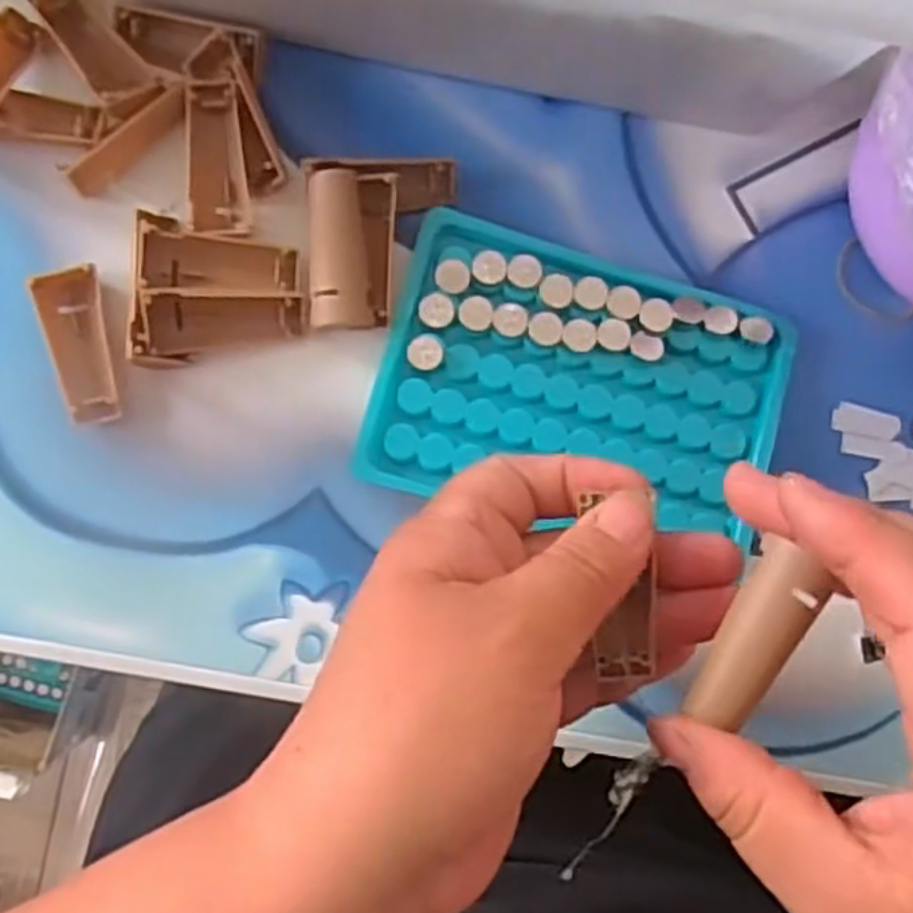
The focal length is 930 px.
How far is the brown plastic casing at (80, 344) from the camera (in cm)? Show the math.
Edges: (60, 270), (96, 423)
Actual span ≈ 5.0 cm
Span in pixels = √((96 − 60)² + (423 − 270)²) = 157 px
Depth = focal length × actual span ÷ span in pixels = 930 × 5.0 ÷ 157 = 29.6 cm
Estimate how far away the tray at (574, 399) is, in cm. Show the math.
Edges: (387, 337), (774, 447)
Actual span ≈ 13.3 cm
Span in pixels = √((774 − 387)² + (447 − 337)²) = 402 px
Depth = focal length × actual span ÷ span in pixels = 930 × 13.3 ÷ 402 = 30.8 cm
